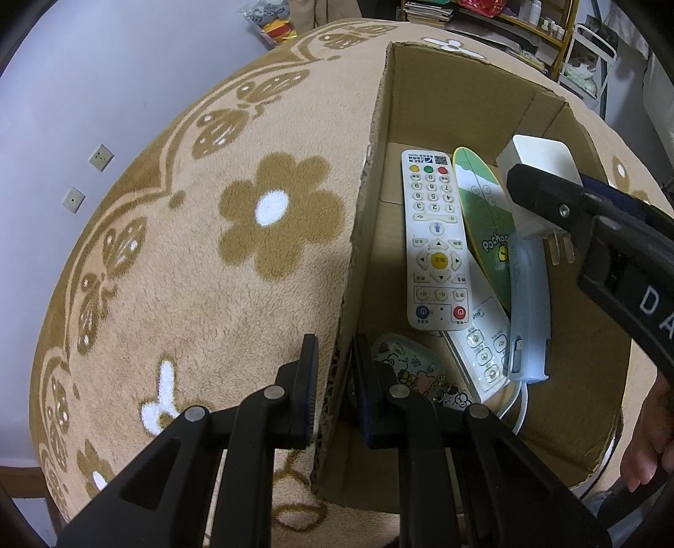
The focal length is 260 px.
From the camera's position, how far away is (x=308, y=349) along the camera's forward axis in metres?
0.103

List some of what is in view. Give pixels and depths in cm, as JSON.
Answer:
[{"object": "open cardboard box", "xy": [426, 101], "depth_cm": 15.8}, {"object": "smaller remote", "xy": [485, 350], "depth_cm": 14.8}, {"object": "white remote", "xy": [434, 240], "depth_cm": 16.1}, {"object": "cartoon tray", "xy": [405, 363], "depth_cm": 14.4}, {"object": "green card", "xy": [480, 198], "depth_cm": 18.0}, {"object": "white plug charger", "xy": [535, 156], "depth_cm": 8.6}]

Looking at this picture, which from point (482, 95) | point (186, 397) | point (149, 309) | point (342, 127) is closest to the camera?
point (482, 95)

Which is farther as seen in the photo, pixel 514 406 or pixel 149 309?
pixel 149 309

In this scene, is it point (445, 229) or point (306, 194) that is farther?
point (306, 194)

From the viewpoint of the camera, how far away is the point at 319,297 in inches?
7.22

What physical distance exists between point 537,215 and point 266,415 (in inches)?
5.13

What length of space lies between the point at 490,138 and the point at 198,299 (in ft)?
0.927

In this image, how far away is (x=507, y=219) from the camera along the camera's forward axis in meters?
0.176

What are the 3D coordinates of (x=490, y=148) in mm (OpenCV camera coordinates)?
(140, -114, 182)

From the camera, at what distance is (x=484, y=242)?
172 mm

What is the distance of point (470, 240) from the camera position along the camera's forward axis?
0.175 m

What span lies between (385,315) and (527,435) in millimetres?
141

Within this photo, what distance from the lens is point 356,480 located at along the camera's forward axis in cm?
13.4

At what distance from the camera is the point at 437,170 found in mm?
179

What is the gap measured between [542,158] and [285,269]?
0.181 metres

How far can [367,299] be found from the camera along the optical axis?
0.179 meters

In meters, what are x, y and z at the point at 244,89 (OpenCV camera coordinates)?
(-0.131, -0.274, 0.296)
